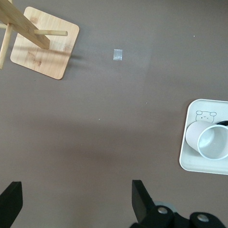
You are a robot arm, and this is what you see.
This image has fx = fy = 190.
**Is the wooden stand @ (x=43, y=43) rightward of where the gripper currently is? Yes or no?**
No

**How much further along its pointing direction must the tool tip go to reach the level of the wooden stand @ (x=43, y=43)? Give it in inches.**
About 12.7 in along the axis.

